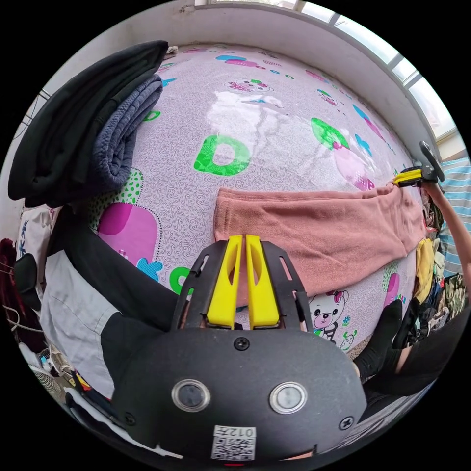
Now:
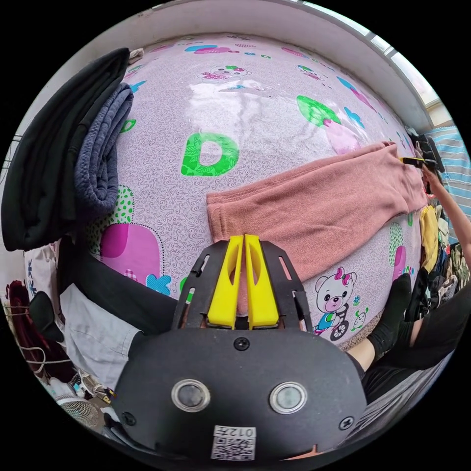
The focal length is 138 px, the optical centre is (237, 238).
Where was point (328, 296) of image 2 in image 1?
[318, 310]
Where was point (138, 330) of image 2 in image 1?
[116, 311]
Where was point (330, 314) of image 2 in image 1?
[319, 330]
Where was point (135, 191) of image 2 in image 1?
[146, 175]
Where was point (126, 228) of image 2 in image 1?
[129, 209]
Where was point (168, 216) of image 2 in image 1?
[172, 204]
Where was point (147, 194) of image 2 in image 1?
[157, 181]
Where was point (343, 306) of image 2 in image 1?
[332, 324]
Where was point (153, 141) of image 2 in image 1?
[172, 134]
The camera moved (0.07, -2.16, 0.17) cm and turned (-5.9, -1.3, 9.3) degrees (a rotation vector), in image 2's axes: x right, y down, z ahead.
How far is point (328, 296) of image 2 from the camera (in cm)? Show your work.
Match in image 1: (318, 310)
Lens distortion: too large to triangulate
Depth by eye ≈ 20.1 cm
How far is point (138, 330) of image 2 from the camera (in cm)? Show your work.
Match in image 1: (116, 311)
Lens distortion: too large to triangulate
Depth by eye ≈ 12.3 cm
